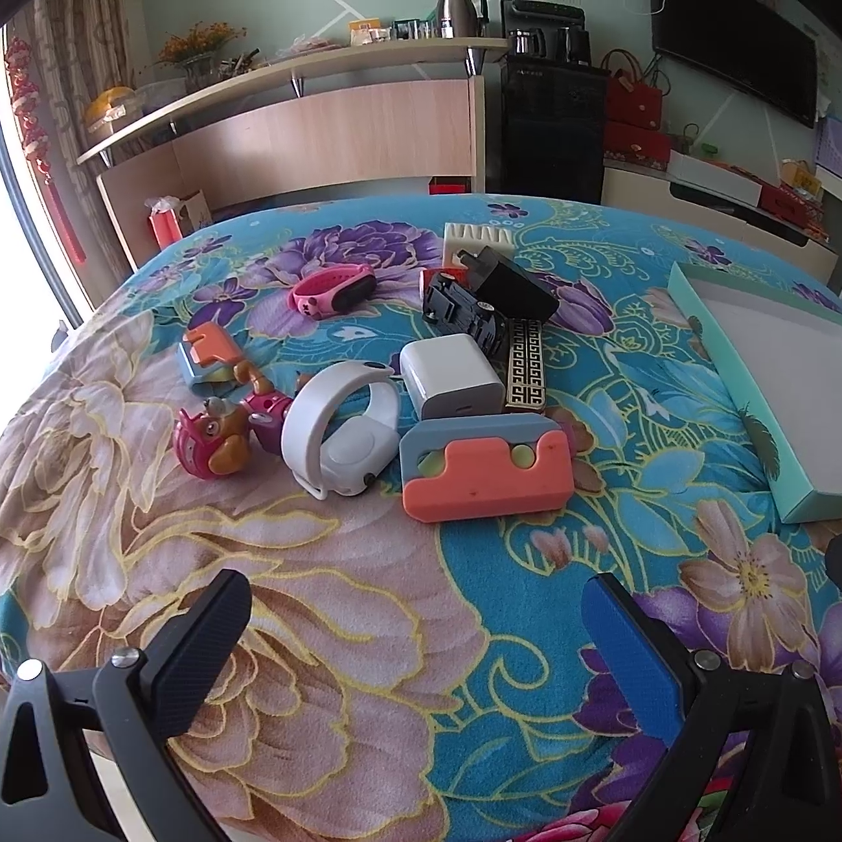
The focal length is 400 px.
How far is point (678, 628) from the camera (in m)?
0.123
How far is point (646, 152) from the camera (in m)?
0.965
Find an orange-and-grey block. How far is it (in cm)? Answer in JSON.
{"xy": [488, 468], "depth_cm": 15.4}
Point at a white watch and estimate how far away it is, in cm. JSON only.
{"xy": [342, 438], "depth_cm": 18.4}
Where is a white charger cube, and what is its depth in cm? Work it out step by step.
Location: (450, 377)
Endpoints: (404, 381), (494, 372)
Size in the image = √((494 − 404)² + (381 − 372)²) = 90 px
Actual size ≈ 4.4 cm
Distance = focal length × actual size ÷ size in the image = 400 × 4.4 ÷ 90 = 19.6 cm
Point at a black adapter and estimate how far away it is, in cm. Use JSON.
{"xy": [513, 282], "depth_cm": 22.0}
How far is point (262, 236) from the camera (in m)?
0.394
